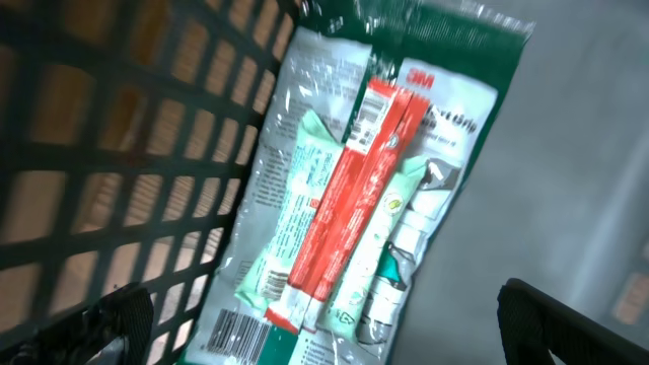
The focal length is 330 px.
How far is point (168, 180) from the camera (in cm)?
17.9
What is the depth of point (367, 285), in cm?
19.7
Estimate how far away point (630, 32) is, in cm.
19.1
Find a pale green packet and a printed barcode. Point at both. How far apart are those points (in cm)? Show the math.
Pale green packet: pixel (339, 318), depth ≈ 20.0 cm
Printed barcode: pixel (239, 334), depth ≈ 23.3 cm
Difference in the image plane ≈ 7.4 cm
Depth difference = 23.3 − 20.0 = 3.3 cm
Straight-line distance = √(difference in the image plane² + depth difference²) = √(7.4² + 3.3²) = 8.1 cm
